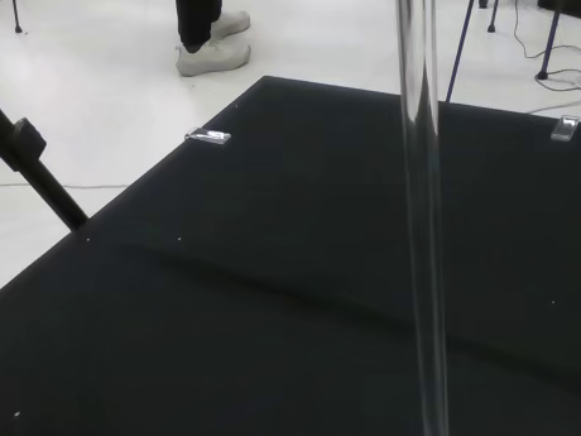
Question: The spot at pixel (13, 157) is how far from the camera? Give it in centimetres.
Answer: approximately 65.2 centimetres

Question: What's the range from the camera to the spot at pixel (385, 264)? Give it in centimetres.
Answer: approximately 60.6 centimetres

Question: Tell me how far into the scene the spot at pixel (164, 345) sits, measured from the camera. Give it in centimetres.
Answer: approximately 55.2 centimetres

Question: Is the spot at pixel (87, 192) at a shallower depth than the spot at pixel (215, 301)? (Y/N)
Answer: N

Question: Give me the range from the camera to the spot at pixel (577, 111). Give it in centimetres.
Answer: approximately 222.2 centimetres

Question: What's the depth of the spot at pixel (39, 387) in this frame? Give it in centimetres.
Answer: approximately 52.8 centimetres

